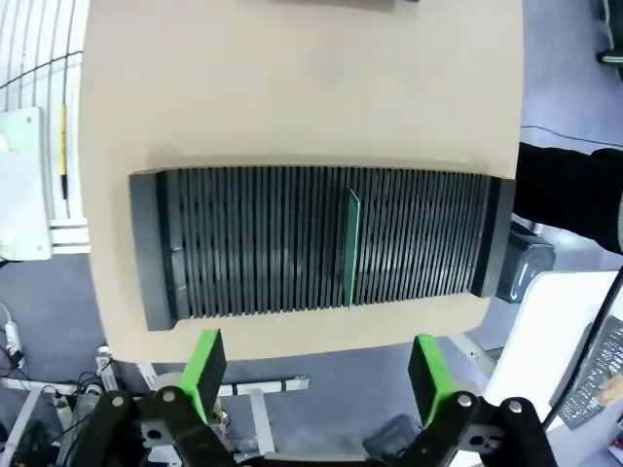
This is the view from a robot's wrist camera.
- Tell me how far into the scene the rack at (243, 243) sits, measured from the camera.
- Approximately 38.8 centimetres.
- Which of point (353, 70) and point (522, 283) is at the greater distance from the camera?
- Point (522, 283) is the more distant one.
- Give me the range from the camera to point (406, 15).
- Roughly 36.4 centimetres.
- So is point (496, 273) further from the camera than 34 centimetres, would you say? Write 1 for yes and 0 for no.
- 1
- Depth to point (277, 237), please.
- 39.6 centimetres from the camera.
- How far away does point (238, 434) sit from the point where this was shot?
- Roughly 170.3 centimetres.
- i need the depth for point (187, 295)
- About 39.0 centimetres from the camera.
